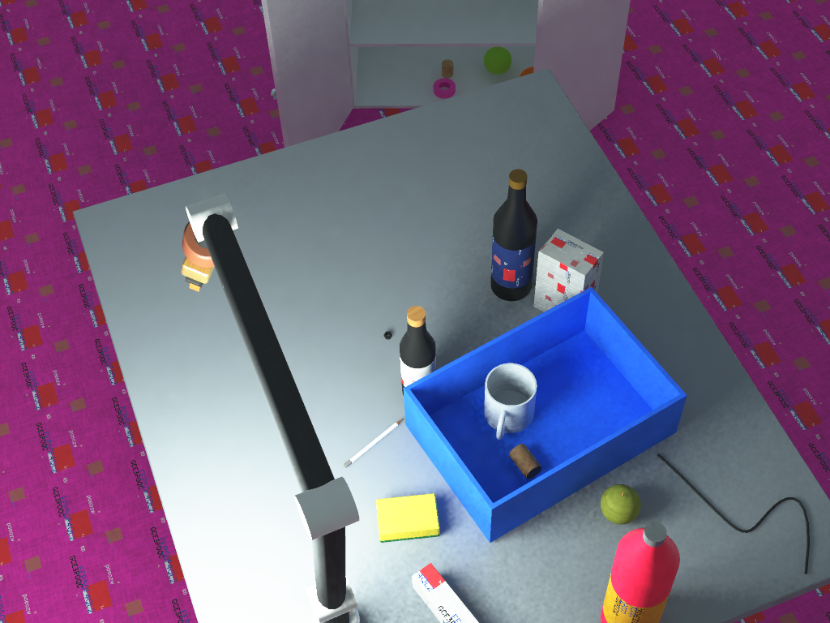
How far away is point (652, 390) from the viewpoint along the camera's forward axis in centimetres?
213.8

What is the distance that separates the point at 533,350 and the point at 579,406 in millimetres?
126

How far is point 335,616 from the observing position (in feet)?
6.080

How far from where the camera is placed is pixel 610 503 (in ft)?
6.613

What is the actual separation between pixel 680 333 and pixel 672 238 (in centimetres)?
113.7

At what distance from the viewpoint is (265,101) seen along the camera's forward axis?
368.5 cm

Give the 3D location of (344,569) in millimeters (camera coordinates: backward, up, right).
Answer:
(-1686, -343, -95)

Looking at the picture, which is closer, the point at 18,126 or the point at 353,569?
the point at 353,569

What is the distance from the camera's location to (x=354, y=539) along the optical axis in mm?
2047

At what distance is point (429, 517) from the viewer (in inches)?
79.96

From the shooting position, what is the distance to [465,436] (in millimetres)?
2150

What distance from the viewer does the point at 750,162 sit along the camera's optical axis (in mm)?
3504

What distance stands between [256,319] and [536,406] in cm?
68.5

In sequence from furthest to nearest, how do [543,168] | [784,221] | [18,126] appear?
[18,126]
[784,221]
[543,168]

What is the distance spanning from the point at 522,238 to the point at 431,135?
0.478 metres

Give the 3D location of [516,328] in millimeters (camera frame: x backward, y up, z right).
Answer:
(-2133, -29, 171)

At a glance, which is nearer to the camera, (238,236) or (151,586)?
(238,236)
